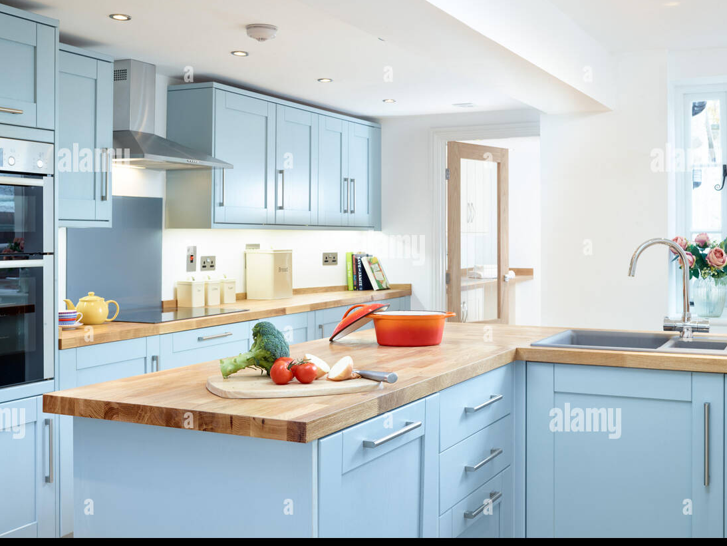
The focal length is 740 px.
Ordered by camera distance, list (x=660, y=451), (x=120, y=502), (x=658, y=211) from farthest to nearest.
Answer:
(x=658, y=211) → (x=660, y=451) → (x=120, y=502)

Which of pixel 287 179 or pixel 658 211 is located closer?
pixel 658 211

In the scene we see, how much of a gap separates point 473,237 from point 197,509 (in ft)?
14.4

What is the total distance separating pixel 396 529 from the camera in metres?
1.77

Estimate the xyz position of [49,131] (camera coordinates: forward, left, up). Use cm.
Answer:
(306, 127, 57)

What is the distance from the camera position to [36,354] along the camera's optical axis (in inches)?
118

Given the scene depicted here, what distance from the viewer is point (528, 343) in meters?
2.61

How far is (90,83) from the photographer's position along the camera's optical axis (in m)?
3.49

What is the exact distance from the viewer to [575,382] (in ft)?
8.05

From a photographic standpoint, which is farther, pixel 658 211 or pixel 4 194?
pixel 658 211

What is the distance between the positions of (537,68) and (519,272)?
14.0 ft

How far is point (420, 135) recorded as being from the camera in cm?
570

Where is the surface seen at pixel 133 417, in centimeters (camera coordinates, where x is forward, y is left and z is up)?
(162, 50, -31)

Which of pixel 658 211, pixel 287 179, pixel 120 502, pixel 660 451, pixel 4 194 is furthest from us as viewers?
pixel 287 179

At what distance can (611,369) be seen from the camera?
2397 millimetres

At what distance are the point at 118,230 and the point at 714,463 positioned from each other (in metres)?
3.12

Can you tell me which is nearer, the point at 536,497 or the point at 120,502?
the point at 120,502

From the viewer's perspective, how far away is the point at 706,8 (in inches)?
126

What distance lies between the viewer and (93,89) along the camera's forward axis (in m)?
3.50

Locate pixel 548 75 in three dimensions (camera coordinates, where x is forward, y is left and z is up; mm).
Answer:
(3173, -794, 847)

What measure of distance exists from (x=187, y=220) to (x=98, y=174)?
808mm

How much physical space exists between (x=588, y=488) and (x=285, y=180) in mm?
2975

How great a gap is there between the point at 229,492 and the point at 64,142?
2.33 meters
